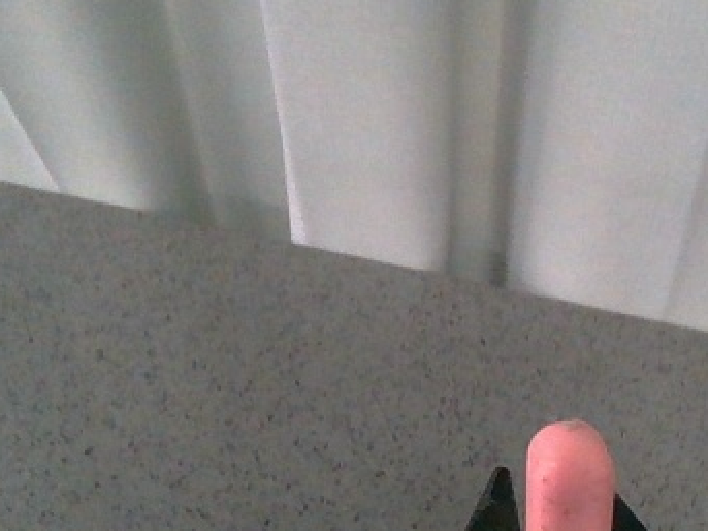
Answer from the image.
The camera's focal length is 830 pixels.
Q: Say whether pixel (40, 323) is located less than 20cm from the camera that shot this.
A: nope
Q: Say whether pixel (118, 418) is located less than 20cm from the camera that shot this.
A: nope
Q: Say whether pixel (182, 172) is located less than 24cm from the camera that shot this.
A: nope
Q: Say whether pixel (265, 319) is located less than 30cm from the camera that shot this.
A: nope
